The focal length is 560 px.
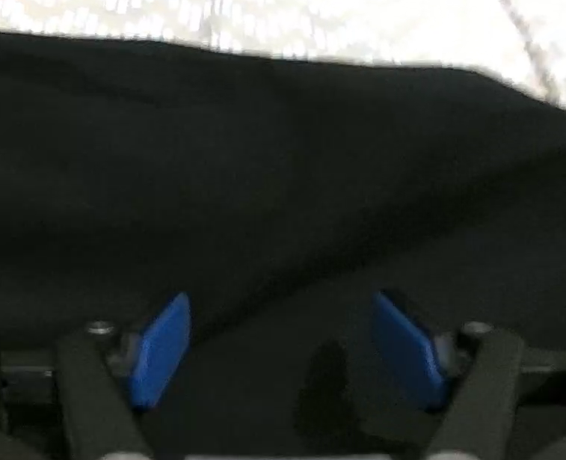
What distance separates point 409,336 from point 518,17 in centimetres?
34.2

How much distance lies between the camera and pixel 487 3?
14.68 inches

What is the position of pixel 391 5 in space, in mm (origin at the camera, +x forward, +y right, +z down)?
(341, 72, -147)

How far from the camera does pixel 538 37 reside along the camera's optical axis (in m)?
0.348

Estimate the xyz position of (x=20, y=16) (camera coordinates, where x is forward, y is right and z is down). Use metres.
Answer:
(0.243, -0.133, -0.105)

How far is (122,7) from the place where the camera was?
0.882 ft

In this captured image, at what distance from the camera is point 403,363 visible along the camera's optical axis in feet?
0.378

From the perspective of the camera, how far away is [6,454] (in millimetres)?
61

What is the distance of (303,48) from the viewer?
0.288 m

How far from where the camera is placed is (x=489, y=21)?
14.13 inches

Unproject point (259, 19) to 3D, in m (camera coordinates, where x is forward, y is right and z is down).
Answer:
(0.295, -0.014, -0.117)

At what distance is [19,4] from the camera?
24.8 centimetres

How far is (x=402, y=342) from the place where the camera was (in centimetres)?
11.6
